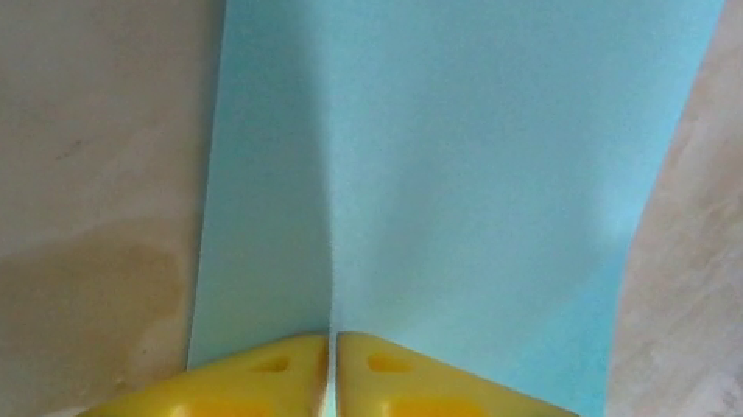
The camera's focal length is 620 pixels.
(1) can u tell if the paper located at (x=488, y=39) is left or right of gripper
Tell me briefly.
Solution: Hmm, right.
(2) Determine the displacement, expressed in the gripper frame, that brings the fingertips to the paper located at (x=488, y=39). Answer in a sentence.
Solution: It's 2.2 centimetres to the right, 4.7 centimetres up and 1.4 centimetres forward.
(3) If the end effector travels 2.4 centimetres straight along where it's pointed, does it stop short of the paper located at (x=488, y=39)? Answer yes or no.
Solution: No
